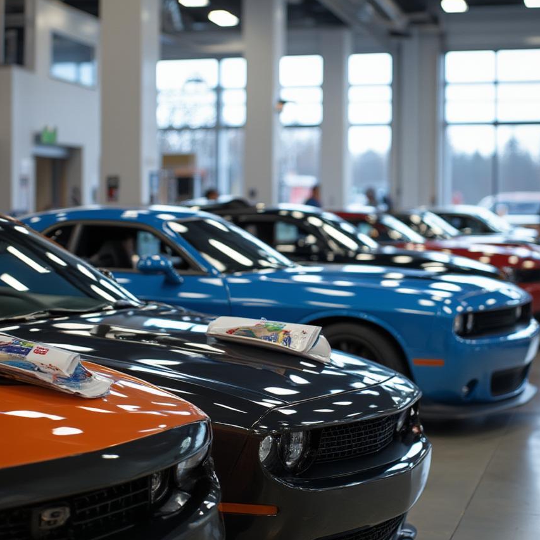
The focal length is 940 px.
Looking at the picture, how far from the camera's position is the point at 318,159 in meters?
29.1

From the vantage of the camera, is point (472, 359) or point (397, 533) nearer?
point (397, 533)

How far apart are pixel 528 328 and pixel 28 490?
15.5 ft

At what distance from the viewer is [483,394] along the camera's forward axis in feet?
18.5

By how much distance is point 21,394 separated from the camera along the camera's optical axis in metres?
2.38

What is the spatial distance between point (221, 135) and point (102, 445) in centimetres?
2754

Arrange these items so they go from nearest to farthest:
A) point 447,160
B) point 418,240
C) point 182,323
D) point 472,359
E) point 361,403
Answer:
1. point 361,403
2. point 182,323
3. point 472,359
4. point 418,240
5. point 447,160

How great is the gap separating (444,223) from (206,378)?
11.2 metres

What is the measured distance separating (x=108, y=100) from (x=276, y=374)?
10.4 m

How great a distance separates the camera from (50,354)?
254 centimetres

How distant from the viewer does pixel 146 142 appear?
1306 cm

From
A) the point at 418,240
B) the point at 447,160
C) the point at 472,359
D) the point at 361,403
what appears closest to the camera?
the point at 361,403

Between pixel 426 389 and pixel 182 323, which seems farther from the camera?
pixel 426 389

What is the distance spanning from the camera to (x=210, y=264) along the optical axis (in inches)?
232

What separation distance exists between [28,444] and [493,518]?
2826mm

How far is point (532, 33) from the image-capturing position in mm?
26119

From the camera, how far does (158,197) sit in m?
13.6

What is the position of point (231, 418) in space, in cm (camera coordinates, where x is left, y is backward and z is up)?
(12, -283, -45)

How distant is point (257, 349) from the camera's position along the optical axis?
3.49m

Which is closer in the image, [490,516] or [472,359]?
[490,516]

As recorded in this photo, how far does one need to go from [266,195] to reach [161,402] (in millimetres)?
15961

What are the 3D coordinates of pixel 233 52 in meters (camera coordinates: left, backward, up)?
(1.05, -26.69, 6.18)

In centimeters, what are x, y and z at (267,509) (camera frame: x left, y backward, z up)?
(1, -275, -71)
